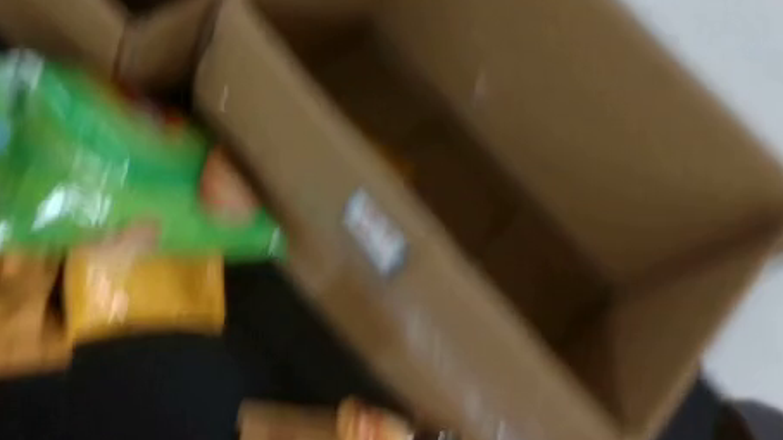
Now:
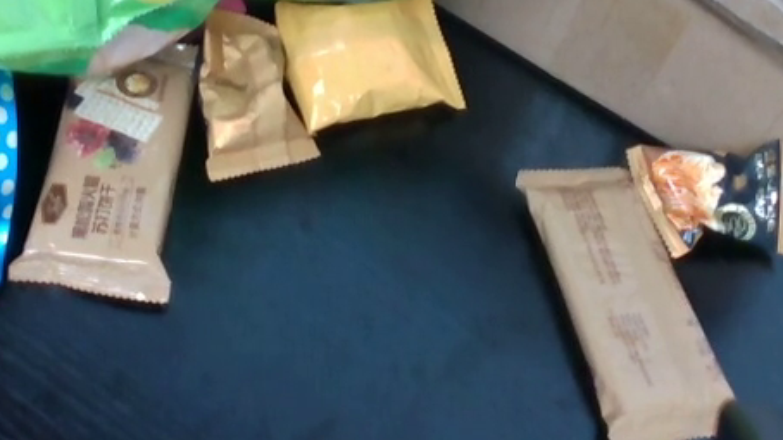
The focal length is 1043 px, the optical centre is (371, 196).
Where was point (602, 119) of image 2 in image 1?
[342, 361]
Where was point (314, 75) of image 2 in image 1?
[80, 295]
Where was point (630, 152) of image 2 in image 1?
[343, 408]
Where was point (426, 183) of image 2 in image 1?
[160, 401]
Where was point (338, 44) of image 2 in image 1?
[109, 271]
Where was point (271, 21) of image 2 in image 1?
hidden
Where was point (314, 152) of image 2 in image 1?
[67, 357]
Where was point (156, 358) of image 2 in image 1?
out of view
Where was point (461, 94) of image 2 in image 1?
[221, 315]
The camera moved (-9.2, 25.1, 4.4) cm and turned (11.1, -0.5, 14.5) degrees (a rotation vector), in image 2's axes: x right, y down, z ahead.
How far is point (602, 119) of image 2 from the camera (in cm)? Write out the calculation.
Match in image 1: (342, 361)
Lens distortion: small
Without the rotation = (342, 361) rotated by (-11.1, 0.5, -14.5) degrees = (421, 576)
Disparity in y = 576 - 119 = 457 px
Pixels from centre = 576 - 196 = 380 px
Depth = (focal length · move down - pixels from centre · move ahead) / disparity = (1043 · 25.1 - 380 · 4.4) / 457 = (26179.3 - 1672) / 457 = 24507.3 / 457 = 53.6 cm
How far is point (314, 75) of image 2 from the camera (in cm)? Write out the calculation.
Match in image 1: (80, 295)
Lens distortion: small
Without the rotation = (80, 295) rotated by (-11.1, 0.5, -14.5) degrees = (139, 576)
Disparity in y = 576 - 75 = 501 px
Pixels from centre = 576 - 196 = 380 px
Depth = (focal length · move down - pixels from centre · move ahead) / disparity = (1043 · 25.1 - 380 · 4.4) / 501 = (26179.3 - 1672) / 501 = 24507.3 / 501 = 48.9 cm
